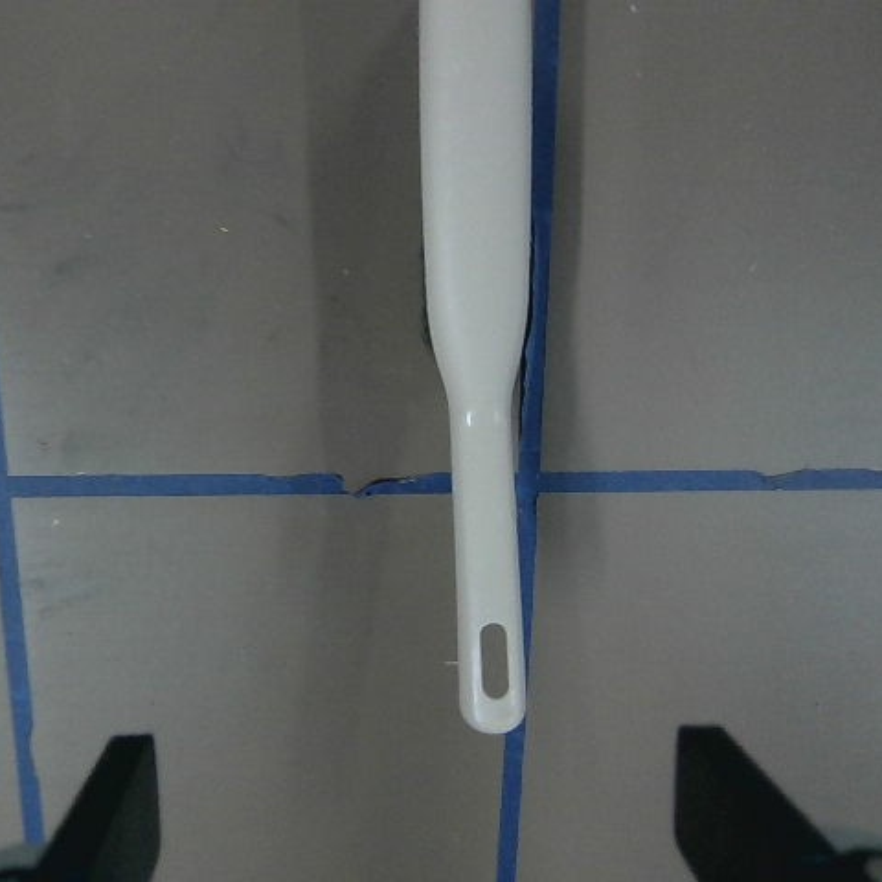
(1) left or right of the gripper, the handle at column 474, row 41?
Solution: right
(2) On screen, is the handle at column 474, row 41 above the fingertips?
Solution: yes
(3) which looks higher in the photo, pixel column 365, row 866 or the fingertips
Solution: the fingertips
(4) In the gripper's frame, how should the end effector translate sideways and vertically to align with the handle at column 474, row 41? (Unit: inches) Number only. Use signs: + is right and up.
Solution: [1, 7]
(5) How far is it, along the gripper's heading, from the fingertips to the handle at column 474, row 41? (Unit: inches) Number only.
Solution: 6
